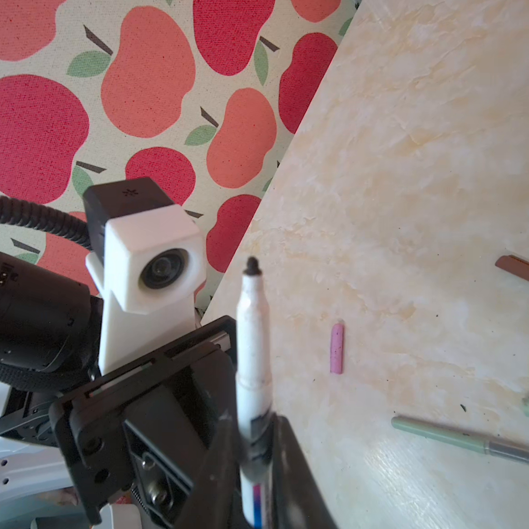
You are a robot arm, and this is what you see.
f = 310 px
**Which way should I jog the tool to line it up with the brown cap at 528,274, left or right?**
right

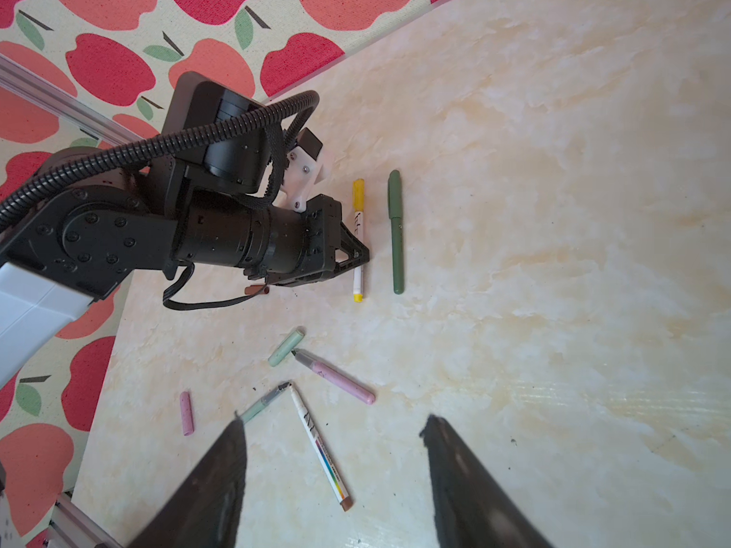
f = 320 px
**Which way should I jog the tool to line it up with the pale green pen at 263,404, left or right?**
left

